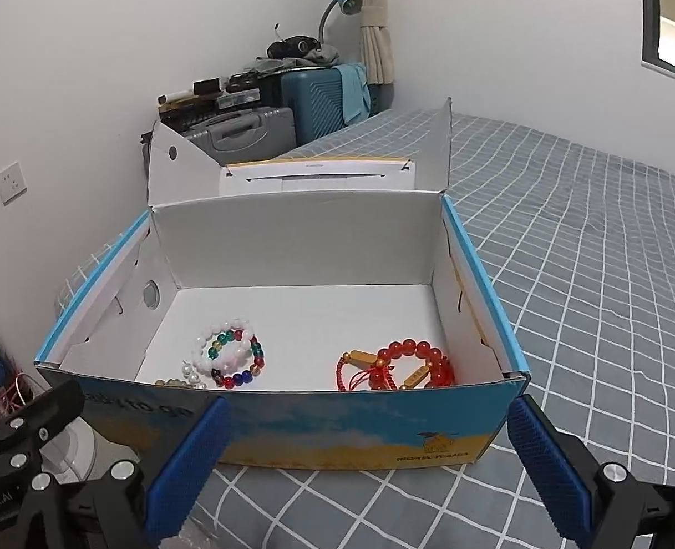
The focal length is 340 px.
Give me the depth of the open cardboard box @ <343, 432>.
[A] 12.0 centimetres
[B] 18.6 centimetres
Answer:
[B] 18.6 centimetres
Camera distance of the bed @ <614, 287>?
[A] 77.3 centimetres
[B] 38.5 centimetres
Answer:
[B] 38.5 centimetres
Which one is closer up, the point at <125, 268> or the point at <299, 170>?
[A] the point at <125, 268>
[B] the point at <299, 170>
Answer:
[A] the point at <125, 268>
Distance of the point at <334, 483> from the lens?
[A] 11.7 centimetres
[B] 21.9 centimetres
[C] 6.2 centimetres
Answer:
[B] 21.9 centimetres
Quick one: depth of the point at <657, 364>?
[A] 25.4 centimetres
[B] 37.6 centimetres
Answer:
[A] 25.4 centimetres
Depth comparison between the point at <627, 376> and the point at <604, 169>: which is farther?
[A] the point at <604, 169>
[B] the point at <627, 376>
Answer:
[A] the point at <604, 169>
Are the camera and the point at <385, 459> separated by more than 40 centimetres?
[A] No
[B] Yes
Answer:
[A] No
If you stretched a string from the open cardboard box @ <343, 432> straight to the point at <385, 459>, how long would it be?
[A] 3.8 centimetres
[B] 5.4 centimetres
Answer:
[B] 5.4 centimetres
